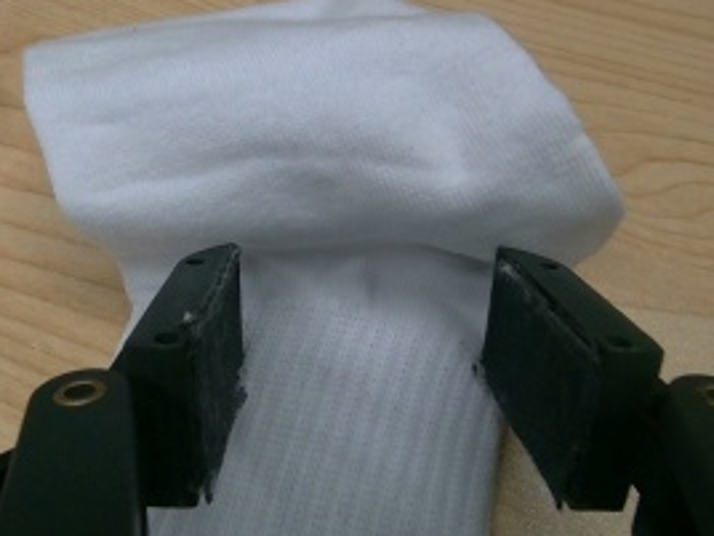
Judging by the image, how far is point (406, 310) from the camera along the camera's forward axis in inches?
3.91

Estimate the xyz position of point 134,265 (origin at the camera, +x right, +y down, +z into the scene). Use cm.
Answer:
(-4.2, -0.1, 10.6)

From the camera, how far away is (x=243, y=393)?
0.091 metres

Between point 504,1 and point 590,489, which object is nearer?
point 590,489

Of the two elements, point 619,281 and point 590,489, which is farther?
point 619,281

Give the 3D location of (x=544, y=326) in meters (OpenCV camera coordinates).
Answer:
(0.024, 0.008, 0.077)

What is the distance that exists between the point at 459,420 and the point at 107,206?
2.62 inches

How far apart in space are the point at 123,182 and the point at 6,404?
0.156 ft

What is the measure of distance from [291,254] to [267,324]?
0.013m

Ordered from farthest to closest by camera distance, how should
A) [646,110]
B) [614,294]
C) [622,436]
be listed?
1. [646,110]
2. [614,294]
3. [622,436]

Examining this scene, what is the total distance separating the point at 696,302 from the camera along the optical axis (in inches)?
4.68

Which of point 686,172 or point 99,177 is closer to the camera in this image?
point 99,177

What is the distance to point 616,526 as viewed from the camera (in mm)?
98

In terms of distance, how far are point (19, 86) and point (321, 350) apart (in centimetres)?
10.7

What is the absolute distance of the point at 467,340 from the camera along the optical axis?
0.320ft

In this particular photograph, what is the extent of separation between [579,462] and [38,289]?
102 mm

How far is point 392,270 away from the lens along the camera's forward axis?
0.334ft

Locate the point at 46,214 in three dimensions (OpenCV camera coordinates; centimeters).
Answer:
(-6.7, -1.2, 12.1)

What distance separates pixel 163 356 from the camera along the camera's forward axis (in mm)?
65

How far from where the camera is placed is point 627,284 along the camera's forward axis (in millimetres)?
120

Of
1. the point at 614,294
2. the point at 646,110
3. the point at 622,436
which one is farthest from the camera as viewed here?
the point at 646,110

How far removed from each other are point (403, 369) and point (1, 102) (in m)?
0.118

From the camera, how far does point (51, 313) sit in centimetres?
11.1
